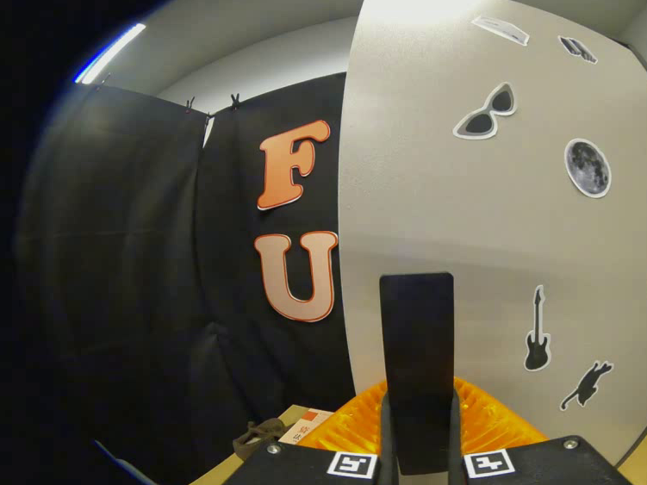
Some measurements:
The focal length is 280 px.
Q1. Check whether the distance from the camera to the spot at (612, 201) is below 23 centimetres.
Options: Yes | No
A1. Yes

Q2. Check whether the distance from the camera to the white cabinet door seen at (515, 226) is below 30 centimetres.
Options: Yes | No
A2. Yes

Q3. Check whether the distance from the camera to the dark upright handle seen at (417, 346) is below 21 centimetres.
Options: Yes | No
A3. Yes

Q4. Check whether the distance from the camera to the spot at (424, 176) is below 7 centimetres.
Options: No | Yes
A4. No

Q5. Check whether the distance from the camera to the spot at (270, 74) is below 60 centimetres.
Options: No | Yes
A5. No

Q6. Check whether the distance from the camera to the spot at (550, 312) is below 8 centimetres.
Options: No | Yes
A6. No

